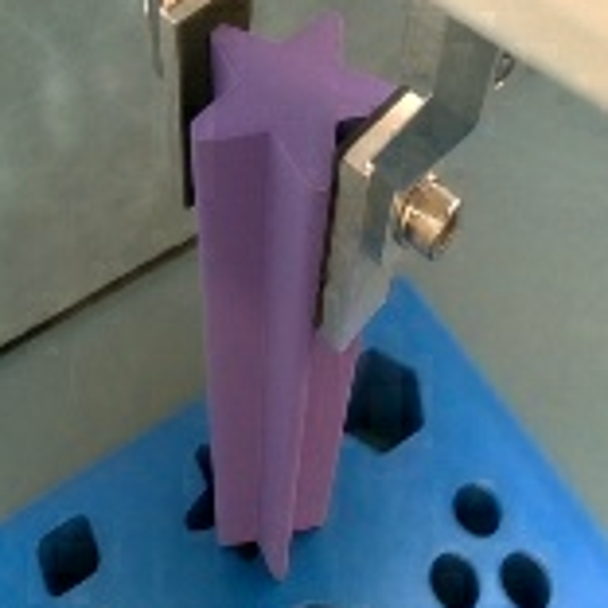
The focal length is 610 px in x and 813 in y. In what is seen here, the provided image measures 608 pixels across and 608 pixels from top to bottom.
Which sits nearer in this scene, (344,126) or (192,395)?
(344,126)

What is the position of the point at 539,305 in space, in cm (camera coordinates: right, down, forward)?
(13.7, 0.2, 37.6)

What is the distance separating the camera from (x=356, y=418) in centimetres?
31.9

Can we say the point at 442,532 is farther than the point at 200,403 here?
No

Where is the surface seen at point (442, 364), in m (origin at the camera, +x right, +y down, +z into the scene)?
(0.063, 0.021, 0.288)

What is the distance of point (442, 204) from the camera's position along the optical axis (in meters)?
0.113

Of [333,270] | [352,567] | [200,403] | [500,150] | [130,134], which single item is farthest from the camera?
[500,150]

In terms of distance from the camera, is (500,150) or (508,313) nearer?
(508,313)

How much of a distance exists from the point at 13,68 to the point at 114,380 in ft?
0.484

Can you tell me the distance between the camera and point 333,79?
5.30 inches

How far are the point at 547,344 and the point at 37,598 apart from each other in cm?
28.6

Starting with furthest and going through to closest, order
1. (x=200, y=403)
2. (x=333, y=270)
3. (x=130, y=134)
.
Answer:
(x=130, y=134)
(x=200, y=403)
(x=333, y=270)

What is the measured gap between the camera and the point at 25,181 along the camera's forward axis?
1.135ft

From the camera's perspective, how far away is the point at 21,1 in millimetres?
343

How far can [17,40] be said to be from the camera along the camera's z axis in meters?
0.342

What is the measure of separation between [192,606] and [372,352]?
123 millimetres

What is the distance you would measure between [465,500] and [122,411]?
0.182 m

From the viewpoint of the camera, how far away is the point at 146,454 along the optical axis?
260 mm

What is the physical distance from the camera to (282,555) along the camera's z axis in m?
0.204

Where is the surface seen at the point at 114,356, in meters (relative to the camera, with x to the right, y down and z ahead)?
(-0.111, 0.023, 0.348)

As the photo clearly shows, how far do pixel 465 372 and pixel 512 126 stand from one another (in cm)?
23.0

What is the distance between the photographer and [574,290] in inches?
15.12

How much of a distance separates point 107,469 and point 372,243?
0.179 metres
